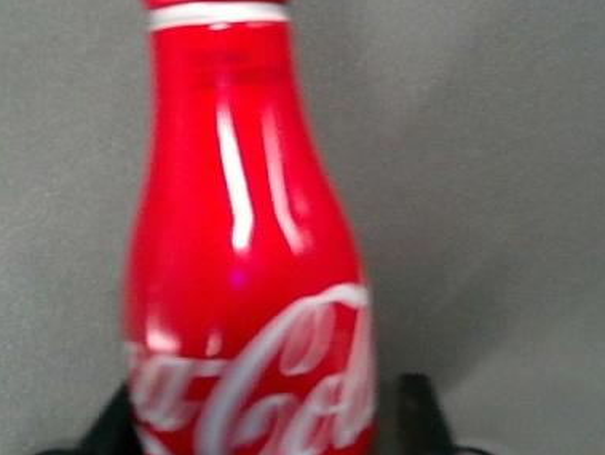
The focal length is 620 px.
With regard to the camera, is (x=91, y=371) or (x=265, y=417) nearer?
(x=265, y=417)

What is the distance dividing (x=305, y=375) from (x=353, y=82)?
0.248 feet

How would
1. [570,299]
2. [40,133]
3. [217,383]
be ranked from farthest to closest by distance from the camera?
[570,299], [40,133], [217,383]

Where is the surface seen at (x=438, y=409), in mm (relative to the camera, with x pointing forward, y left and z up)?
(128, -28, -37)

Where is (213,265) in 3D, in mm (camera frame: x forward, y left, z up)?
(105, 15, -6)

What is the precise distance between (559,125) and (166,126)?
0.338 ft

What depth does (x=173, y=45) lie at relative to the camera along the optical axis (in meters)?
0.110

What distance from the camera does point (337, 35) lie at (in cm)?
14.8

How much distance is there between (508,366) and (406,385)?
4.8 cm

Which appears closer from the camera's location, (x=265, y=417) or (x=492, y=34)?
(x=265, y=417)

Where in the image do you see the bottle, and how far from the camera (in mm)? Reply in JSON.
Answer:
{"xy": [248, 286], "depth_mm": 104}

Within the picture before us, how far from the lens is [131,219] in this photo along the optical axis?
0.508 ft

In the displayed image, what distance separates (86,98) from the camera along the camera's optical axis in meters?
0.147

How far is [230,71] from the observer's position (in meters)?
0.109

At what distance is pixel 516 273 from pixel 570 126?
1.63 inches

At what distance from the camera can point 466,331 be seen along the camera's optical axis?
0.169m

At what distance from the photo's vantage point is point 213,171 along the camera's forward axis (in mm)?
107

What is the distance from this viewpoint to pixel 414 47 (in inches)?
5.91
